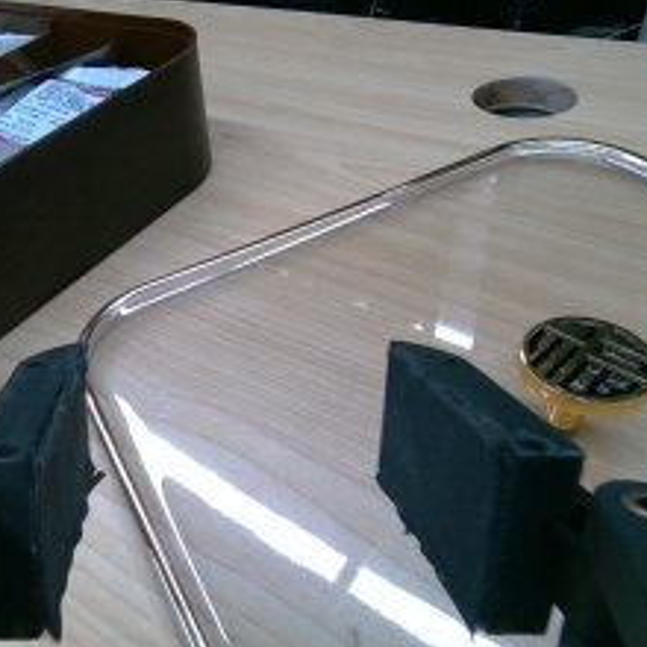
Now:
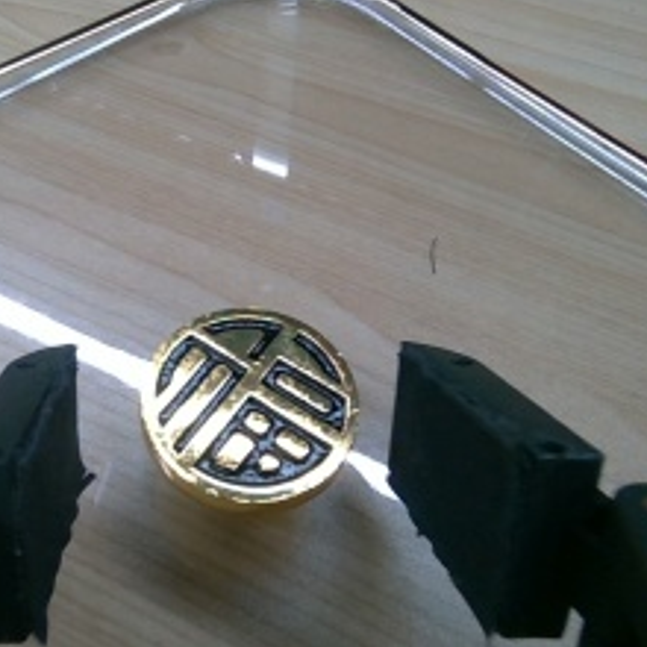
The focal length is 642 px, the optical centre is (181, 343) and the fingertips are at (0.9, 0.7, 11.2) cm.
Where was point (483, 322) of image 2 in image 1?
out of view
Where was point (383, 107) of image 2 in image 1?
out of view
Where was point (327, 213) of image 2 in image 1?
[605, 289]
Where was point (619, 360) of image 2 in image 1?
out of view
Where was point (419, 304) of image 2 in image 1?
out of view
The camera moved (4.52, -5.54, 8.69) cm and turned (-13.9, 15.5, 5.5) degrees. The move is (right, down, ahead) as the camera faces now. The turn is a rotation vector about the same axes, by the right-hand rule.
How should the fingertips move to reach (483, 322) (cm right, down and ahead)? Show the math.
In image 1: out of view, so can't triangulate
Depth by eye ≈ 13.7 cm
Right of the camera = (x - centre x) × depth / focal length = (483 - 181) × 13.7 / 642 = 6.4 cm
Down from the camera = (y - centre y) × depth / focal length = (322 - 343) × 13.7 / 642 = -0.4 cm
Offset = (right, down, depth) - fingertips = (6.4, -0.4, 13.7) - (0.9, 0.7, 11.2) = (5.5, -1.1, 2.5) cm
Between the fingers? no
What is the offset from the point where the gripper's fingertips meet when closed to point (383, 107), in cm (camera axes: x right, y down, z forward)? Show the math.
In image 1: out of view, so can't triangulate
Depth by eye ≈ 17.3 cm
Right of the camera = (x - centre x) × depth / focal length = (383 - 181) × 17.3 / 642 = 5.4 cm
Down from the camera = (y - centre y) × depth / focal length = (107 - 343) × 17.3 / 642 = -6.4 cm
Offset = (right, down, depth) - fingertips = (5.4, -6.4, 17.3) - (0.9, 0.7, 11.2) = (4.5, -7.1, 6.1) cm
Between the fingers? no
